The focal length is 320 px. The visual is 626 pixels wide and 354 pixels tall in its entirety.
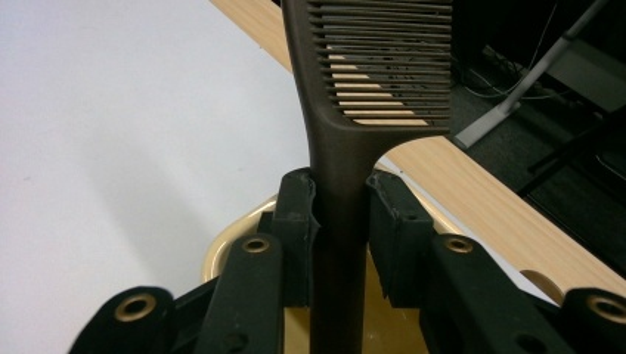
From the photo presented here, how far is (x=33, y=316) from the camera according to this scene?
16.7 centimetres

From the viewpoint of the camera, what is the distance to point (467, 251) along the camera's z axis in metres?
0.067

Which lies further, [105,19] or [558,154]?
[558,154]

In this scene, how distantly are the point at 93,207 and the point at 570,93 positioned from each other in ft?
5.896

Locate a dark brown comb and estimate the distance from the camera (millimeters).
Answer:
(347, 111), 90 millimeters

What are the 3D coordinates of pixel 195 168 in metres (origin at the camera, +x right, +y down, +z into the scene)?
(-0.086, -0.006, 0.236)

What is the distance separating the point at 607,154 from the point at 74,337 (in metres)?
0.982

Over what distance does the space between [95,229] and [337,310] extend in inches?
6.94

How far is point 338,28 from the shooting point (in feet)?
0.294

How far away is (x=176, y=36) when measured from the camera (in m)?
0.322

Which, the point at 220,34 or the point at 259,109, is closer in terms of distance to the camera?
the point at 259,109

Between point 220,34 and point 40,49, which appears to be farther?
point 220,34

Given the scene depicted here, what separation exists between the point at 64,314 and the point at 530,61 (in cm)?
172.8

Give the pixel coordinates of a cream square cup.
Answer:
(217,255)

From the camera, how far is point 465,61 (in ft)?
4.584

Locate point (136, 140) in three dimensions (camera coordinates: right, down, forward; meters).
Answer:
(-0.133, -0.027, 0.241)

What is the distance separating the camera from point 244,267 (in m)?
0.062

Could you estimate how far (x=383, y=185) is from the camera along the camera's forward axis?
3.56 inches

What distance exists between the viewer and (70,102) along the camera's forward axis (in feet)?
0.820
